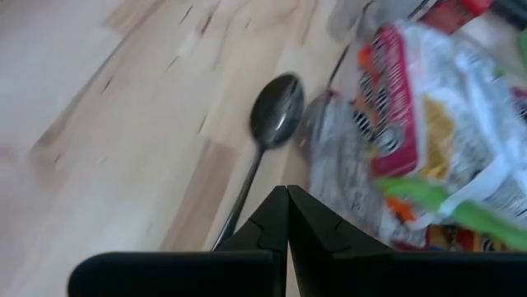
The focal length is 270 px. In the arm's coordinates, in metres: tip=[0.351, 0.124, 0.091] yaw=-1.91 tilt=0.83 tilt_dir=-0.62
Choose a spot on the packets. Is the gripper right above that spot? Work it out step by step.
Packets: at (428, 124)
Going straight down, the gripper lands at: (240, 233)
Gap right in the picture ≈ 0.053 m
Gap up in the picture ≈ 0.027 m
Picture right, in the arm's axes = (cos(yaw), sin(yaw)) = (cos(-1.91), sin(-1.91)) = (-0.333, -0.943)
Picture up, in the arm's axes = (-sin(yaw), cos(yaw)) = (0.943, -0.333)
Move = gap right * picture right + gap up * picture up = 0.053 * (-0.333, -0.943) + 0.027 * (0.943, -0.333) = (0.008, -0.059) m
Goal = tip + move = (0.351, 0.124) + (0.008, -0.059) = (0.359, 0.065) m
Distance to move = sqrt(0.008^2 + (-0.059)^2) = 0.060 m
Lined up (within 0.02 m)? 0.060 >= 0.02, so no
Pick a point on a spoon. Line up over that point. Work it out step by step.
Spoon: at (276, 111)
Going straight down, the gripper lands at: (240, 233)
Gap right in the picture ≈ 0.024 m
Gap up in the picture ≈ 0.098 m
Picture right, in the arm's axes = (cos(yaw), sin(yaw)) = (cos(-1.91), sin(-1.91)) = (-0.333, -0.943)
Picture up, in the arm's axes = (-sin(yaw), cos(yaw)) = (0.943, -0.333)
Move = gap right * picture right + gap up * picture up = 0.024 * (-0.333, -0.943) + 0.098 * (0.943, -0.333) = (0.084, -0.055) m
Goal = tip + move = (0.351, 0.124) + (0.084, -0.055) = (0.435, 0.069) m
Distance to move = sqrt(0.084^2 + (-0.055)^2) = 0.100 m
Lined up before moving (within 0.02 m)? 0.100 >= 0.02, so no
